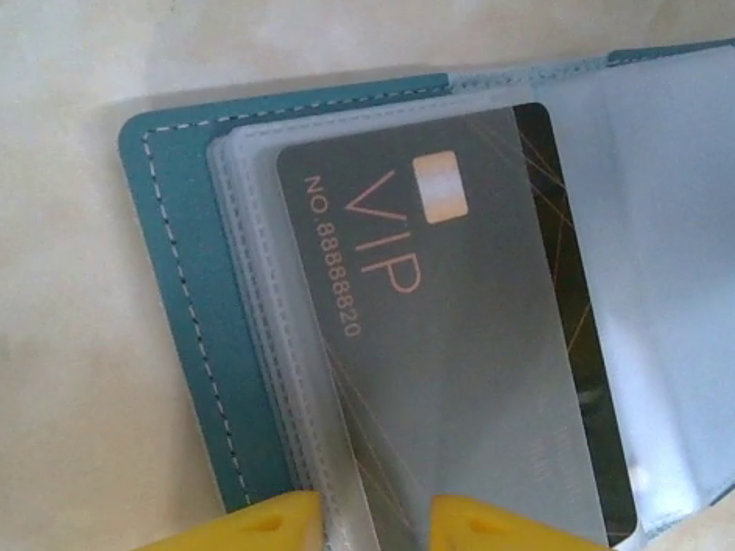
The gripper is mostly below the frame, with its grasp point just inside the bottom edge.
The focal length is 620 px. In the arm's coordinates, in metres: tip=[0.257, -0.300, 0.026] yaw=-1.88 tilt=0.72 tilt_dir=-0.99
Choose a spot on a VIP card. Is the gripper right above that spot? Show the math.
VIP card: at (429, 374)
Where the gripper would land: (370, 521)
Offset right in the image ≈ 0.009 m
Offset up in the image ≈ 0.023 m
Image right, in the arm's axes = (cos(yaw), sin(yaw)) = (cos(-1.88), sin(-1.88)) = (-0.304, -0.953)
Image up, in the arm's axes = (-sin(yaw), cos(yaw)) = (0.953, -0.304)
Move = offset right × image right + offset up × image up = 0.009 × (-0.304, -0.953) + 0.023 × (0.953, -0.304) = (0.019, -0.016) m
New position = tip + move = (0.257, -0.300) + (0.019, -0.016) = (0.276, -0.316) m
Distance to move = √(0.019² + (-0.016)²) = 0.025 m
Lined up (within 0.02 m)? 0.025 ≥ 0.02, so no
